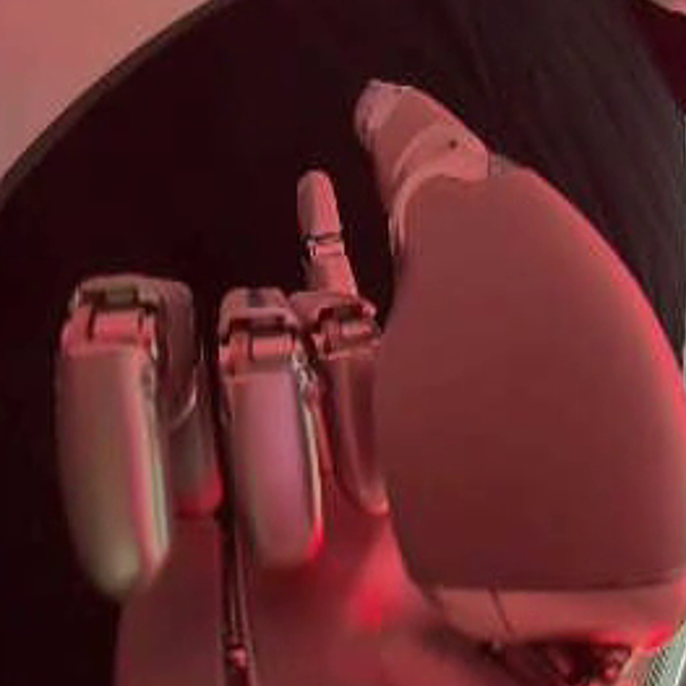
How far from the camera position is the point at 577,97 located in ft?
2.77

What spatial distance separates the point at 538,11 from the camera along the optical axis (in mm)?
807

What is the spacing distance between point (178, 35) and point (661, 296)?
1.54 metres

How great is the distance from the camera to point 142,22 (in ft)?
0.57

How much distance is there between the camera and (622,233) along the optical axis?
0.89 metres

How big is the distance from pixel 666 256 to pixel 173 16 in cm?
165.7

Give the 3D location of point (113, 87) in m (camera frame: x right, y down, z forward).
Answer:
(-0.174, -0.134, 0.199)

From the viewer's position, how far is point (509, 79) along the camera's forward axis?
0.73 metres

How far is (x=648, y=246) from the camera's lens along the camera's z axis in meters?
0.95

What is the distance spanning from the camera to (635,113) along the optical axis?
99.9 cm

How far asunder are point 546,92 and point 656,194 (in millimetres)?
758

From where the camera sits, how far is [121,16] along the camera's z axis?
0.16 m

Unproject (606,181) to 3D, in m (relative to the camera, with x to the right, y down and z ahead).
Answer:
(0.858, -0.400, 0.870)

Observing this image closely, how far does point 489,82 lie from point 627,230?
0.69m

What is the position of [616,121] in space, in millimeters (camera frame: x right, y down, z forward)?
(1034, -649, 933)

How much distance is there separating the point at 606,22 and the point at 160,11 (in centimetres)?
183.9

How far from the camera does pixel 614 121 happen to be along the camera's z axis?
921 mm
